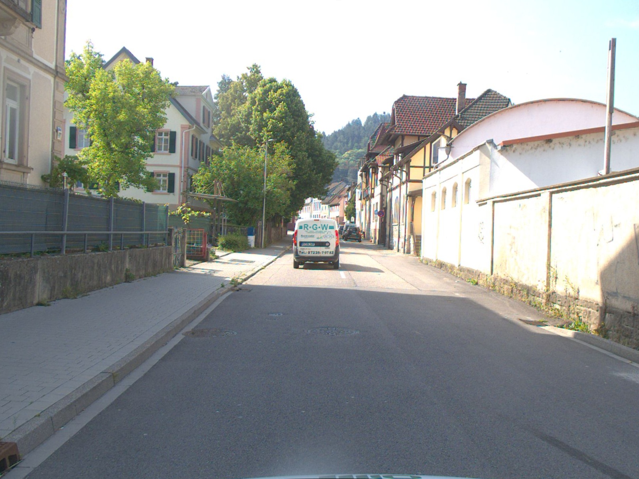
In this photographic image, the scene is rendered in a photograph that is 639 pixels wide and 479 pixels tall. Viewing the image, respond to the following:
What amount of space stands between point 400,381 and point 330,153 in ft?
171

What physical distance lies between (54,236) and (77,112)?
34563mm

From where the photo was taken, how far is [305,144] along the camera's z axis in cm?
5533

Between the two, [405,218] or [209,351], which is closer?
[209,351]

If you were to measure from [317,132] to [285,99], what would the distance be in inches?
209

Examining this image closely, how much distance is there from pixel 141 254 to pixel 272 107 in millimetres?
40178

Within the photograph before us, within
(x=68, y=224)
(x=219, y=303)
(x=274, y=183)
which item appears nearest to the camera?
(x=68, y=224)

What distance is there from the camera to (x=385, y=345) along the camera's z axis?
8662 millimetres

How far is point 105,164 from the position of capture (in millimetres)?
43566

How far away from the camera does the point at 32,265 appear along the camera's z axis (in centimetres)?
1008

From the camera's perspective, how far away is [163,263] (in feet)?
59.6

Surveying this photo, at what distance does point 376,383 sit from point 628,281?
5.36 m

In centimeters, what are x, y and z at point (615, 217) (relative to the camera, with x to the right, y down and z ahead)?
(481, -34, 1038)

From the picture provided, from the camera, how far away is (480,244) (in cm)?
1945

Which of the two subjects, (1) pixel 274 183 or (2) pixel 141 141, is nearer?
(1) pixel 274 183

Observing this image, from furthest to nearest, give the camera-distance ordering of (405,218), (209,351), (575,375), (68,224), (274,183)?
(405,218) → (274,183) → (68,224) → (209,351) → (575,375)

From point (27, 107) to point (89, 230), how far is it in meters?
6.13

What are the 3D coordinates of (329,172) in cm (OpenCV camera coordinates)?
(90, -554, 5585)

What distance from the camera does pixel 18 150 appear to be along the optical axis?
17132 millimetres

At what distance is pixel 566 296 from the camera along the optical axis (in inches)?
482

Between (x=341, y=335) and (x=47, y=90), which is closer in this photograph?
(x=341, y=335)

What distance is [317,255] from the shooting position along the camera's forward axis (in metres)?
23.8

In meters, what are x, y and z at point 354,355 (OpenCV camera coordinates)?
(0.43, 1.36, 7.96)
